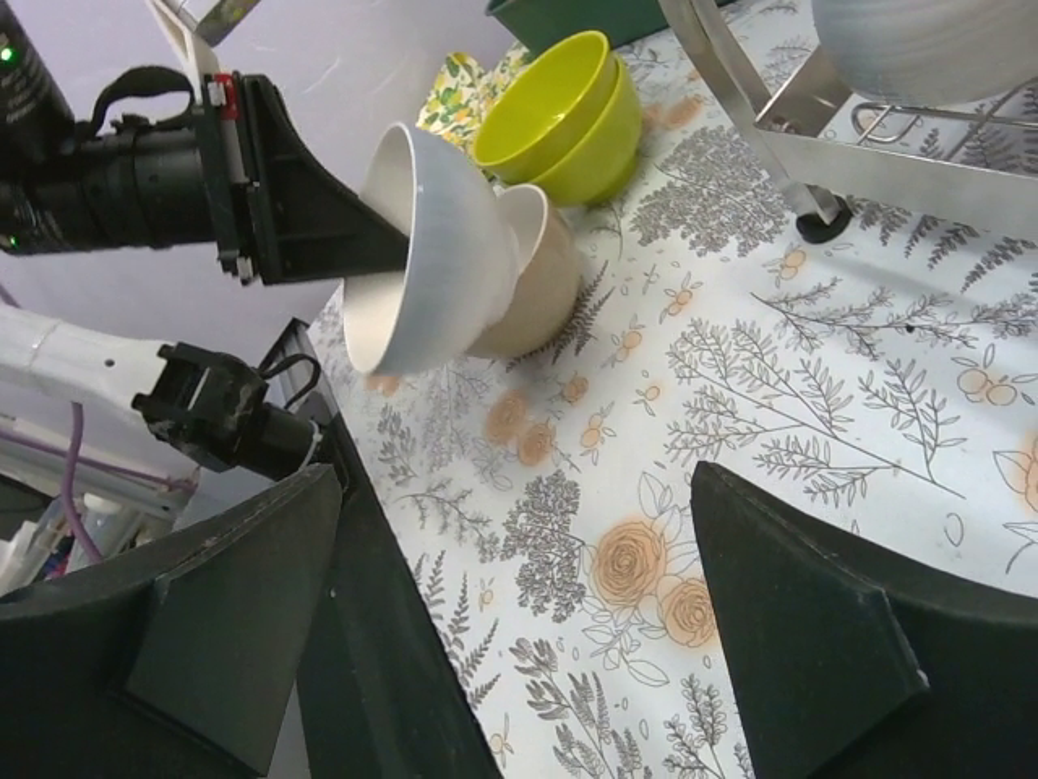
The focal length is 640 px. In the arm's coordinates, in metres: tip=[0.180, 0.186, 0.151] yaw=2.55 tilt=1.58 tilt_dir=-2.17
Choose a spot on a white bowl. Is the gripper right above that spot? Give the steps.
White bowl: at (416, 317)
Spot straight below the gripper: (783, 637)
Error right in the image ≈ -0.078 m
Error up in the image ≈ 0.126 m
Image right, in the arm's axes = (cos(yaw), sin(yaw)) = (cos(2.55), sin(2.55)) = (-0.830, 0.558)
Image up, in the arm's axes = (-sin(yaw), cos(yaw)) = (-0.558, -0.830)
Move = error right * image right + error up * image up = -0.078 * (-0.830, 0.558) + 0.126 * (-0.558, -0.830) = (-0.006, -0.148) m
Goal = tip + move = (0.180, 0.186) + (-0.006, -0.148) = (0.174, 0.038) m
Distance to move = sqrt((-0.006)^2 + (-0.148)^2) = 0.148 m
Lined up (within 0.02 m)? 0.148 >= 0.02, so no
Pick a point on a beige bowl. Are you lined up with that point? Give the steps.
Beige bowl: at (539, 312)
Spot straight below the gripper: (783, 637)
Error right in the image ≈ -0.078 m
Error up in the image ≈ 0.199 m
Image right, in the arm's axes = (cos(yaw), sin(yaw)) = (cos(2.55), sin(2.55)) = (-0.830, 0.558)
Image up, in the arm's axes = (-sin(yaw), cos(yaw)) = (-0.558, -0.830)
Move = error right * image right + error up * image up = -0.078 * (-0.830, 0.558) + 0.199 * (-0.558, -0.830) = (-0.046, -0.209) m
Goal = tip + move = (0.180, 0.186) + (-0.046, -0.209) = (0.134, -0.023) m
Distance to move = sqrt((-0.046)^2 + (-0.209)^2) = 0.214 m
Lined up (within 0.02 m)? 0.214 >= 0.02, so no
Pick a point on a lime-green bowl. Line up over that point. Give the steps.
Lime-green bowl: at (574, 68)
Spot straight below the gripper: (783, 637)
Error right in the image ≈ -0.013 m
Error up in the image ≈ 0.373 m
Image right, in the arm's axes = (cos(yaw), sin(yaw)) = (cos(2.55), sin(2.55)) = (-0.830, 0.558)
Image up, in the arm's axes = (-sin(yaw), cos(yaw)) = (-0.558, -0.830)
Move = error right * image right + error up * image up = -0.013 * (-0.830, 0.558) + 0.373 * (-0.558, -0.830) = (-0.197, -0.317) m
Goal = tip + move = (0.180, 0.186) + (-0.197, -0.317) = (-0.017, -0.131) m
Distance to move = sqrt((-0.197)^2 + (-0.317)^2) = 0.373 m
Lined up to begin with (within 0.02 m)? 0.373 >= 0.02, so no
